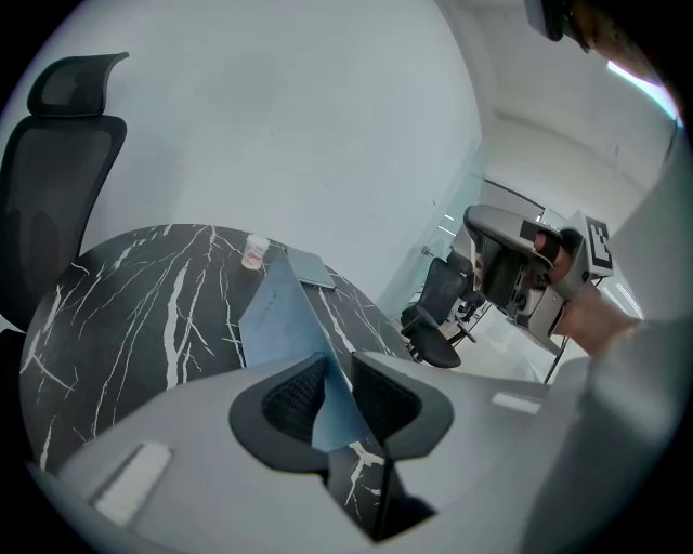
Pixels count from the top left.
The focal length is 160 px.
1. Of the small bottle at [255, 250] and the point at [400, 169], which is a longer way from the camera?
the point at [400, 169]
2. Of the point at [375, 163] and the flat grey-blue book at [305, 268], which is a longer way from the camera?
the point at [375, 163]
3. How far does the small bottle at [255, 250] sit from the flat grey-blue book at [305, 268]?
18.8 cm
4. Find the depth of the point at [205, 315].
21.5 cm
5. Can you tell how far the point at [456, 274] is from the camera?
128.1 cm
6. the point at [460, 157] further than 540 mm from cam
yes
